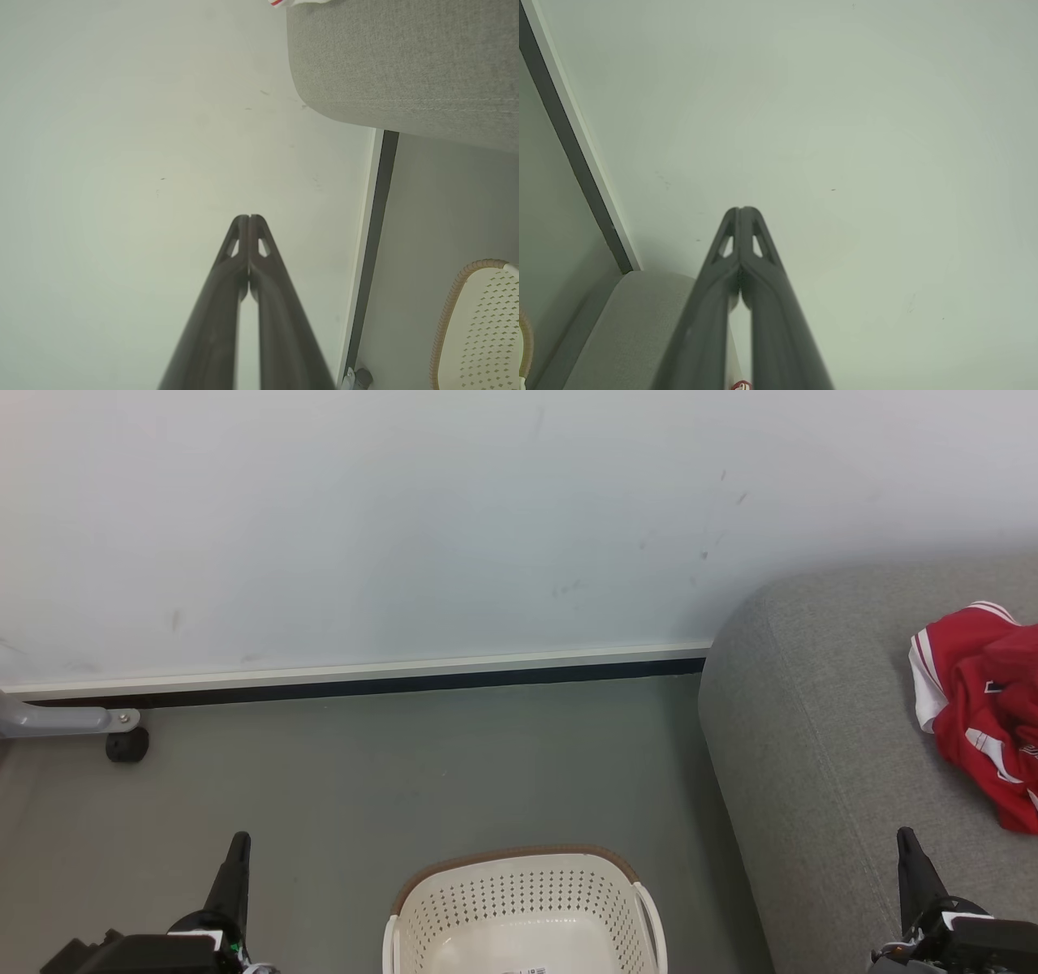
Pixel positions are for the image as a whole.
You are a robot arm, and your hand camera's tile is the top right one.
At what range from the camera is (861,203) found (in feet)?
2.183

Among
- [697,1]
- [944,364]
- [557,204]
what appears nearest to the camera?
[697,1]

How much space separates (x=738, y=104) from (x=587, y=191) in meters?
0.400

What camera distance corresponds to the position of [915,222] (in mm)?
681

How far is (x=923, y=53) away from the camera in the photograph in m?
0.529

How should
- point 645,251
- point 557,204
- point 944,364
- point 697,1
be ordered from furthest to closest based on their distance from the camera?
point 944,364 > point 645,251 > point 557,204 > point 697,1

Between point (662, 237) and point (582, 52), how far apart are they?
43.4 centimetres

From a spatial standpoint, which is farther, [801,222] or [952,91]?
[801,222]

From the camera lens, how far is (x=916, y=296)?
789 millimetres

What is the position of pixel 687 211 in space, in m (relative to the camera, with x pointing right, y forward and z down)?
(-0.213, 0.707, 0.039)

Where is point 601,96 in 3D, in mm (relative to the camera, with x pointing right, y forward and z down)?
(-339, 558, -191)

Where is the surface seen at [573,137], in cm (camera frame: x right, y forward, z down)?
(-42.1, 59.0, -12.1)

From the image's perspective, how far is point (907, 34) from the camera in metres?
0.522

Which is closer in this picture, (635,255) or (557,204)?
(557,204)

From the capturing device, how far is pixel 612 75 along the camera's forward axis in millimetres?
541

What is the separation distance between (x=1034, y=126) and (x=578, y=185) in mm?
896

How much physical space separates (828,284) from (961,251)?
29.9 centimetres

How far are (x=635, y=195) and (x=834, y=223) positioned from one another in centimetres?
45.2

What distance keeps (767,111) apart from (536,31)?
17.31 inches

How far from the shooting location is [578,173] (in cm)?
63.2

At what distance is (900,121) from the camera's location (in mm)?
584

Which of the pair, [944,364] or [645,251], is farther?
[944,364]

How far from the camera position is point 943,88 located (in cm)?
55.0
